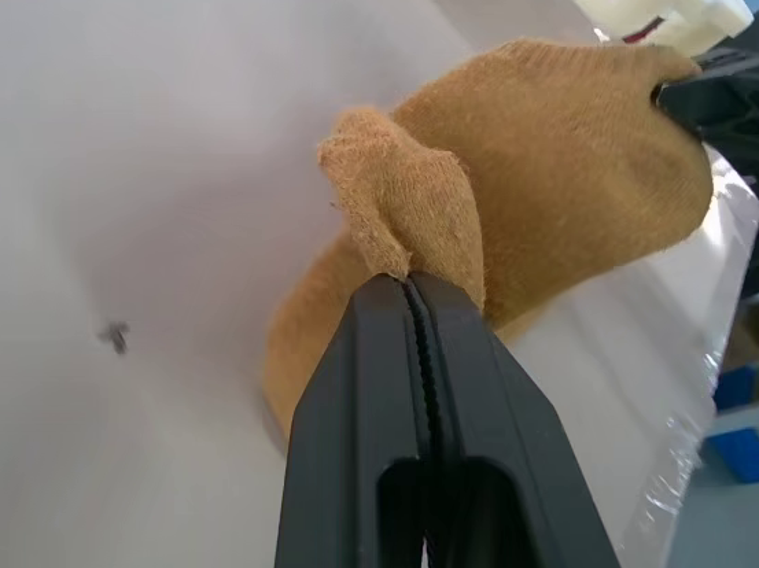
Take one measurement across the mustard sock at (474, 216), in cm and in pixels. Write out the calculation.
Actual span ≈ 6.7 cm
Endpoints: (415, 95), (523, 316)
Apparent span = √((523 − 415)² + (316 − 95)²) = 246 px
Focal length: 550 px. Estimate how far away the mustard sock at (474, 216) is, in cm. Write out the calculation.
Distance = focal length × actual span ÷ apparent span = 550 × 6.7 ÷ 246 = 15.0 cm
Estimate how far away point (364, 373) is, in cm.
6.6
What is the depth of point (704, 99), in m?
0.155
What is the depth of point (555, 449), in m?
0.061
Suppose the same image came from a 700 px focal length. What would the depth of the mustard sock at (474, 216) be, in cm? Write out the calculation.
Distance = focal length × actual span ÷ apparent span = 700 × 6.7 ÷ 246 = 19.1 cm
